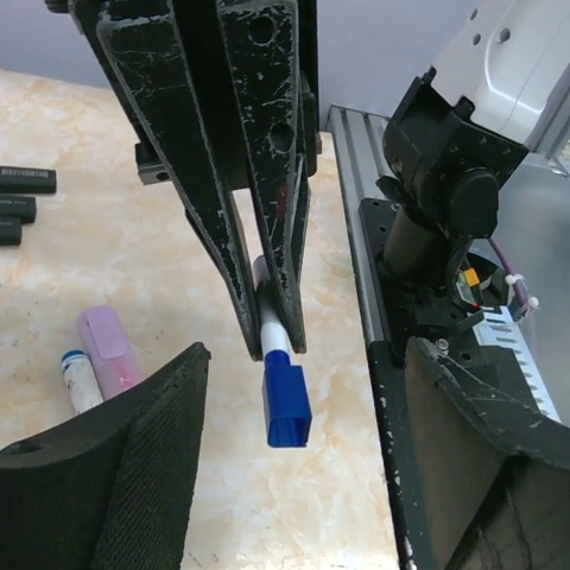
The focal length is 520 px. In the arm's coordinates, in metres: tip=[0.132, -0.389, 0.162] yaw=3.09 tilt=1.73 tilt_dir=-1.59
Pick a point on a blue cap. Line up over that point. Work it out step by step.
Blue cap: at (285, 397)
Spot straight below the gripper: (301, 380)
Gap right in the picture ≈ -0.005 m
Gap up in the picture ≈ -0.007 m
Picture right, in the arm's axes = (cos(yaw), sin(yaw)) = (cos(3.09), sin(3.09)) = (-0.999, 0.052)
Picture up, in the arm's axes = (-sin(yaw), cos(yaw)) = (-0.052, -0.999)
Move = gap right × picture right + gap up × picture up = -0.005 × (-0.999, 0.052) + (-0.007) × (-0.052, -0.999) = (0.005, 0.007) m
New position = tip + move = (0.132, -0.389) + (0.005, 0.007) = (0.137, -0.382) m
Distance to move = √(0.005² + 0.007²) = 0.009 m
Lined up before moving (within 0.02 m)? 0.009 < 0.02, so yes
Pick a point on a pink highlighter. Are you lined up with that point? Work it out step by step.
Pink highlighter: at (100, 329)
Spot straight below the gripper: (301, 380)
Gap right in the picture ≈ -0.101 m
Gap up in the picture ≈ 0.113 m
Picture right, in the arm's axes = (cos(yaw), sin(yaw)) = (cos(3.09), sin(3.09)) = (-0.999, 0.052)
Picture up, in the arm's axes = (-sin(yaw), cos(yaw)) = (-0.052, -0.999)
Move = gap right × picture right + gap up × picture up = -0.101 × (-0.999, 0.052) + 0.113 × (-0.052, -0.999) = (0.095, -0.118) m
New position = tip + move = (0.132, -0.389) + (0.095, -0.118) = (0.227, -0.507) m
Distance to move = √(0.095² + (-0.118)²) = 0.151 m
Lined up (within 0.02 m)? 0.151 ≥ 0.02, so no
